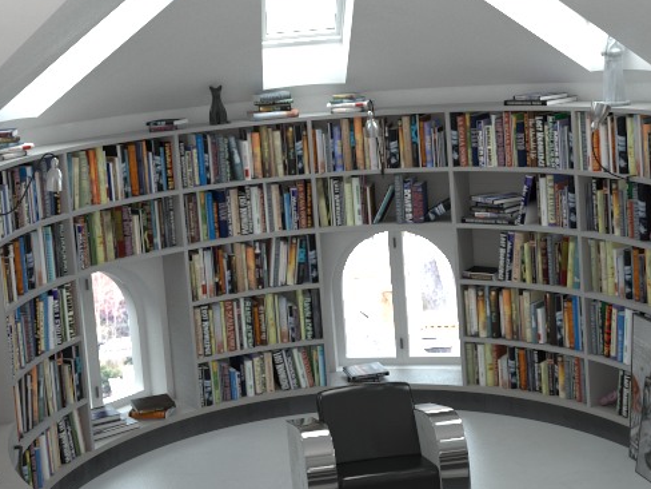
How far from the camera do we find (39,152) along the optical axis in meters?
6.86

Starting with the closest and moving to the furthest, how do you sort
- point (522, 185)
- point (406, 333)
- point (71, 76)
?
point (71, 76), point (522, 185), point (406, 333)

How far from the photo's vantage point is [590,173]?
724 cm

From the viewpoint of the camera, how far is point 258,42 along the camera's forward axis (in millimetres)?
7517

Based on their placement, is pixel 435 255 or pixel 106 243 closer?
pixel 106 243

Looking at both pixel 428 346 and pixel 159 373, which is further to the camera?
pixel 428 346

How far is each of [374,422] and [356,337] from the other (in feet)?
86.6

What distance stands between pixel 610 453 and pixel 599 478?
0.40m

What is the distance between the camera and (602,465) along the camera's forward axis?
7.14 meters

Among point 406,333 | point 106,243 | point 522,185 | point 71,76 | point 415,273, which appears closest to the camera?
point 71,76

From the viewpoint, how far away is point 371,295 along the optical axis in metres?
32.8

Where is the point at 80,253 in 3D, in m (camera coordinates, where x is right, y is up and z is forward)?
(-1.51, -0.05, 7.26)

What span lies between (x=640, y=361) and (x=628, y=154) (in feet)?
3.91

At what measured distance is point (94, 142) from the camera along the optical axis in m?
7.28

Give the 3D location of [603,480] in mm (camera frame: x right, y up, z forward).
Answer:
(1558, -1314, 6925)

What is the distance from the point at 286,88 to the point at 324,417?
2.65m

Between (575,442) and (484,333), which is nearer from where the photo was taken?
(575,442)

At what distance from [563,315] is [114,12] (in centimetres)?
340

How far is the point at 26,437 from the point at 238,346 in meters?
1.87

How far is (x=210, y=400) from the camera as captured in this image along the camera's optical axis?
318 inches

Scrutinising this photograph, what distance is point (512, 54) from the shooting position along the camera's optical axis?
750 cm

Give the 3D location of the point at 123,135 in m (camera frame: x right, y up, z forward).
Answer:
(-1.31, 0.70, 7.60)

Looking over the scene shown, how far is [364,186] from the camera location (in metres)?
8.16
